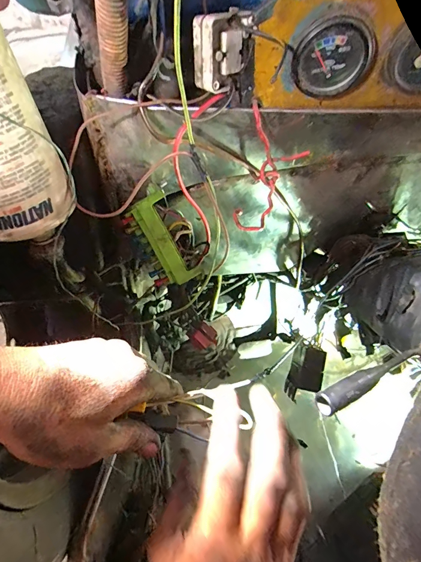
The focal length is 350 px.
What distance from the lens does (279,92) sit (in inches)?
11.26

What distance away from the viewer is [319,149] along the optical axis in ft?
1.111

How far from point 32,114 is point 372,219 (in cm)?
40.3

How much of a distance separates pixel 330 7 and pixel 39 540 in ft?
2.041

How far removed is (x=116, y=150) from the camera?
1.100ft

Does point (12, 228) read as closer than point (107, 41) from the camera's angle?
No

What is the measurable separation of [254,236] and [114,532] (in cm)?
56.5

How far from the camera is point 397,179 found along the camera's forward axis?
416 millimetres

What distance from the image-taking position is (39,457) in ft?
0.642

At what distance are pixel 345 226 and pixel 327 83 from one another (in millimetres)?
232

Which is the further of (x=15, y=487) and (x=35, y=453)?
(x=15, y=487)

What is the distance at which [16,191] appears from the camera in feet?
0.890

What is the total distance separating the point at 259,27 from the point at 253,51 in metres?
0.016

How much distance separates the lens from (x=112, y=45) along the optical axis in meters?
0.244

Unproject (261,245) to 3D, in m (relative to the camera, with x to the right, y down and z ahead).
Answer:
(0.069, -0.049, 0.482)

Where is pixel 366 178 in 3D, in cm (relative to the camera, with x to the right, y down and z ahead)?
(18.1, -11.9, 40.9)

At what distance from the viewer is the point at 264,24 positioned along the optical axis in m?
0.242

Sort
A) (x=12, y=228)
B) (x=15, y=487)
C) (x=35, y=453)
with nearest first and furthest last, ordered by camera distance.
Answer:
(x=35, y=453), (x=12, y=228), (x=15, y=487)

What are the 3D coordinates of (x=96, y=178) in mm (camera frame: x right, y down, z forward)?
(-120, -108, 375)

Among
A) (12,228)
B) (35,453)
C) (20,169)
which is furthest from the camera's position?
(12,228)

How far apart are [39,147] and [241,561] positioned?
1.019ft

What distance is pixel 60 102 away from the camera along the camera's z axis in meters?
0.337

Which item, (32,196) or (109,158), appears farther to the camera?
(109,158)
